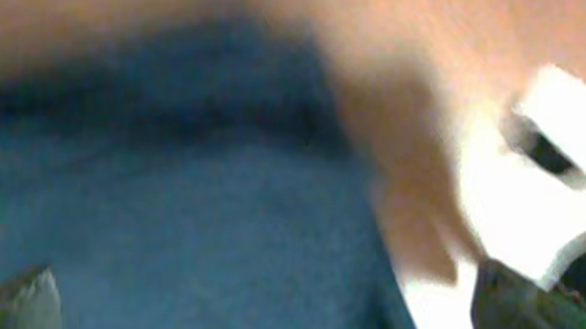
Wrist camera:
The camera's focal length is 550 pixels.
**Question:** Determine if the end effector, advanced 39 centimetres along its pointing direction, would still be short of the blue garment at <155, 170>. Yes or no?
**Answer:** No

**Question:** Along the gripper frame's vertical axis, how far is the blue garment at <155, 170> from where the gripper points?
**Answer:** It's 3.5 inches down.

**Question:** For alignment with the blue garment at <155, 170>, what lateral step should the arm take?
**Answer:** About 2.4 inches to the left, I think.

